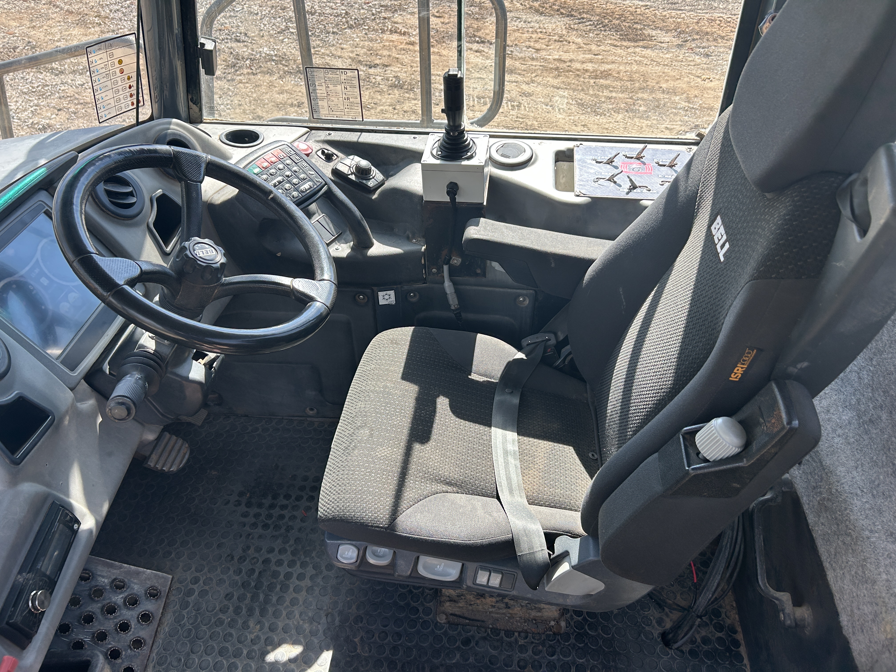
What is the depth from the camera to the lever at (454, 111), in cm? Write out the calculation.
Edge pixels: (456, 69), (447, 159)
Actual size parallel to the image plane: about 19.0 cm
Apparent size = sqrt((456 - 447)^2 + (159 - 69)^2) = 90 px
Focal length: about 670 px
Depth = focal length * actual size / apparent size = 670 * 19.0 / 90 = 141.4 cm
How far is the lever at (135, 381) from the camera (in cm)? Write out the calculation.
Edge pixels: (150, 349), (120, 422)
Actual size parallel to the image plane: about 12.7 cm
Apparent size = sqrt((150 - 120)^2 + (422 - 349)^2) = 79 px
Depth = focal length * actual size / apparent size = 670 * 12.7 / 79 = 107.7 cm
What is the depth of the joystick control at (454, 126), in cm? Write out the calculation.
Edge pixels: (457, 69), (447, 159)
Actual size parallel to the image plane: about 17.4 cm
Apparent size = sqrt((457 - 447)^2 + (159 - 69)^2) = 91 px
Depth = focal length * actual size / apparent size = 670 * 17.4 / 91 = 128.1 cm
